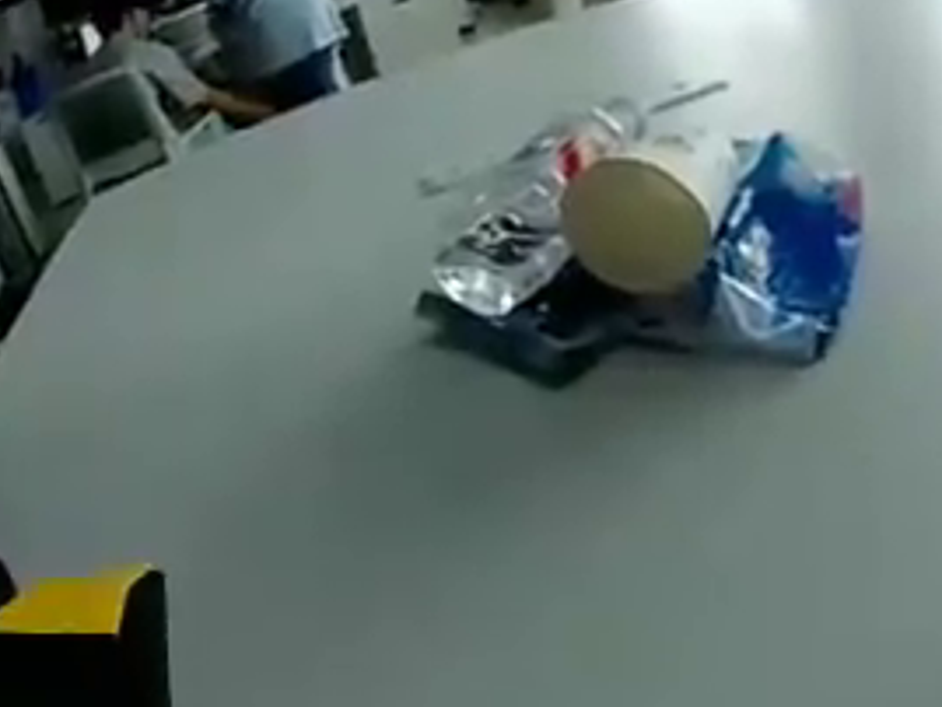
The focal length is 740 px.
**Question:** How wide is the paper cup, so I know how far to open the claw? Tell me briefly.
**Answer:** Just about 3.0 inches.

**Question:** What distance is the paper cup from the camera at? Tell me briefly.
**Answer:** It's about 12.7 inches away.

